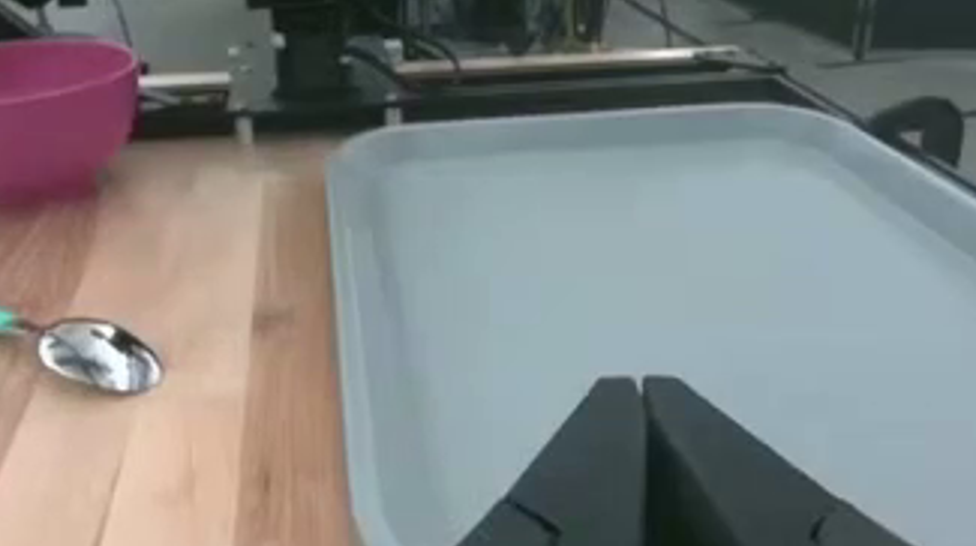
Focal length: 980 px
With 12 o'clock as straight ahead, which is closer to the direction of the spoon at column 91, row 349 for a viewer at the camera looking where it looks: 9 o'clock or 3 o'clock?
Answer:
9 o'clock
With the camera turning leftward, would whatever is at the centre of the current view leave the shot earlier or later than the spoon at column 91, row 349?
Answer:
earlier
